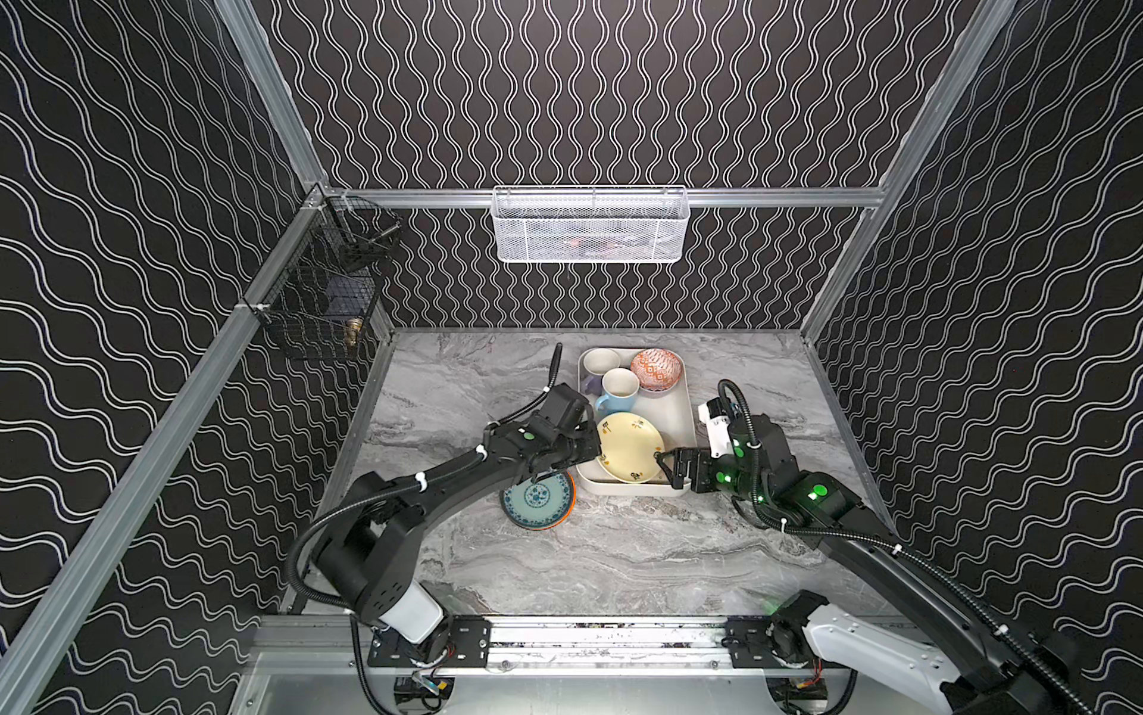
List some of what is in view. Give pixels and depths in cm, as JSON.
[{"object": "black wire basket", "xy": [320, 298], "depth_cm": 94.8}]
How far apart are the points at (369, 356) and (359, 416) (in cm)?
17.8
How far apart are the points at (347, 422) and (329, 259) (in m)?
0.383
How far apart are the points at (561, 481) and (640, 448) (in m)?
0.180
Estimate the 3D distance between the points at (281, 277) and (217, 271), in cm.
9.9
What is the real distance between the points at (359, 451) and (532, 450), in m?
0.588
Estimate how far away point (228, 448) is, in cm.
69.8
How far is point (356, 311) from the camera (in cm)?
85.8
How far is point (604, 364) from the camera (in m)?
1.076
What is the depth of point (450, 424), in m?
1.050
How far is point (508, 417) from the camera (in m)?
0.686
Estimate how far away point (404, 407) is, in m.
1.067
